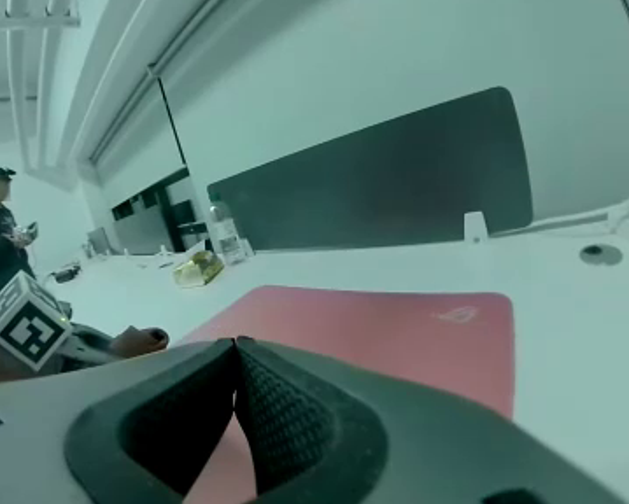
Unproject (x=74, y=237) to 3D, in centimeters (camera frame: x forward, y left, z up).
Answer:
(226.6, 272.2, 6.4)

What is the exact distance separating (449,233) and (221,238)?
56.5 cm

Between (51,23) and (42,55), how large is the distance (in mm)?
324

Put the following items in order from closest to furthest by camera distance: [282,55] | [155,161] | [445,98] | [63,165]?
1. [445,98]
2. [282,55]
3. [155,161]
4. [63,165]

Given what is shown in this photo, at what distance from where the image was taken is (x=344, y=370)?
0.310 feet

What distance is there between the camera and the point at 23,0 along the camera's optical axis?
33.8cm

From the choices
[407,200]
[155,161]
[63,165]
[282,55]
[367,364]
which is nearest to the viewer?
[367,364]

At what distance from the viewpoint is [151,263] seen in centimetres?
106.6

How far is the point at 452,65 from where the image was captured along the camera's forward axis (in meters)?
0.569

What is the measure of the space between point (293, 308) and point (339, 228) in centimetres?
24.1

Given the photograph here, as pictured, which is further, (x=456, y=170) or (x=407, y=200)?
(x=407, y=200)

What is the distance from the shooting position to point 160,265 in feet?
3.204

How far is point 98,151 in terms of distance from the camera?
6.068 ft

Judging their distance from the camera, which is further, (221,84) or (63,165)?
(63,165)

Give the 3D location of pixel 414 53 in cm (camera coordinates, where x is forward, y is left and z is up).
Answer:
(59.4, -29.6, 50.2)

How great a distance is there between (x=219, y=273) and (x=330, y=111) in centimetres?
60.4

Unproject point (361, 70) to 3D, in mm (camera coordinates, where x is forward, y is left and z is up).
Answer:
(677, -164, 511)

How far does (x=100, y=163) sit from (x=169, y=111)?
61.30 inches

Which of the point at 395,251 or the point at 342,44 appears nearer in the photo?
the point at 395,251

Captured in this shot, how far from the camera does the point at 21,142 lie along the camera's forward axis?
1.329 meters

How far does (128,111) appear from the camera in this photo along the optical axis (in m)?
1.334

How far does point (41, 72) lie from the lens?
2.556ft

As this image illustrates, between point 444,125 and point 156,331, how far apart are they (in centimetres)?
56.4
